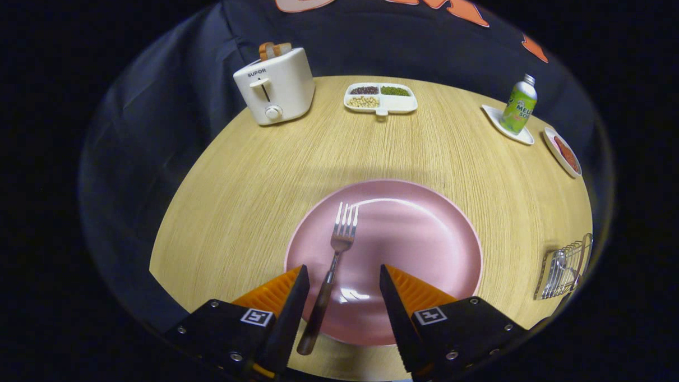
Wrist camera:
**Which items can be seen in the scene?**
There is a toaster, a divided dish of small foods, a green bottle, a fork, a pink plate, a small dish of reddish food and a wire rack.

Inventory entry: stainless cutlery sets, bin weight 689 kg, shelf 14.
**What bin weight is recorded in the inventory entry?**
689 kg

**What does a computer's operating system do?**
It manages the computer's hardware and lets other programs run.

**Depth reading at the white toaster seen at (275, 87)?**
27.6 centimeters

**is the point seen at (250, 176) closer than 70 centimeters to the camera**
yes

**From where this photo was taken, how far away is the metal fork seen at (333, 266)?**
16.4 centimeters

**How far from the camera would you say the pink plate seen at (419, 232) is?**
19.0 centimeters

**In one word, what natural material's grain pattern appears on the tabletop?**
Wood

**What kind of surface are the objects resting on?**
They are resting on a light wood-grain tabletop.

